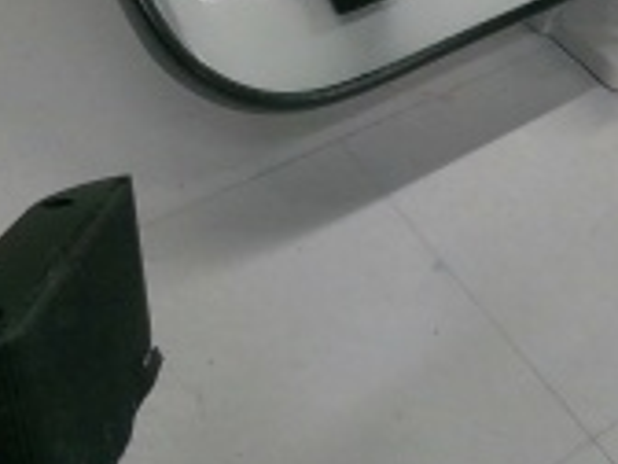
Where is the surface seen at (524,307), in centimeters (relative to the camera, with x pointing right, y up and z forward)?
(4.7, -1.6, 17.1)

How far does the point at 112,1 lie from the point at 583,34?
0.127 m

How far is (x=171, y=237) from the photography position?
0.588 ft

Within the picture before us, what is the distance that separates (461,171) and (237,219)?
0.056 meters

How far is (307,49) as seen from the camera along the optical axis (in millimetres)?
162

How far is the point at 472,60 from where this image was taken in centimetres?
21.8

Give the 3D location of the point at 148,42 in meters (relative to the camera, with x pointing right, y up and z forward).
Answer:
(-0.029, 0.035, 0.156)

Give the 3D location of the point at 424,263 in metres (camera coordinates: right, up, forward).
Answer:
(0.026, -0.007, 0.177)

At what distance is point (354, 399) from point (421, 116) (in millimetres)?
81

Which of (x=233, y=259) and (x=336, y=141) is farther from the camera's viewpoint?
(x=336, y=141)

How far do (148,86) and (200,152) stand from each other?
1.03 inches

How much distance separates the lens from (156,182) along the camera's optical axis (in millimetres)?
189

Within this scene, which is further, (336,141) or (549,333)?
(336,141)

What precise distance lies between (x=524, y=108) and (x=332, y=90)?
67 mm

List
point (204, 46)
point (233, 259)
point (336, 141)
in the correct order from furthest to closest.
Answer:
point (336, 141) → point (233, 259) → point (204, 46)

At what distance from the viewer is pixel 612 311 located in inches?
6.72

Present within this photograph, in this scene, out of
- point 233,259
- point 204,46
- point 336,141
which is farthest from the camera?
point 336,141

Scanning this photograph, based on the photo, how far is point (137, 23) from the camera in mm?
154

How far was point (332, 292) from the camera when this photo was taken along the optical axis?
0.172m

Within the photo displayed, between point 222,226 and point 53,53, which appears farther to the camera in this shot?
point 53,53

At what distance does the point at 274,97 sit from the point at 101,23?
8.3 cm

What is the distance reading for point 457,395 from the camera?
0.517 ft

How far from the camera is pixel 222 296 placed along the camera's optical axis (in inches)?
6.72
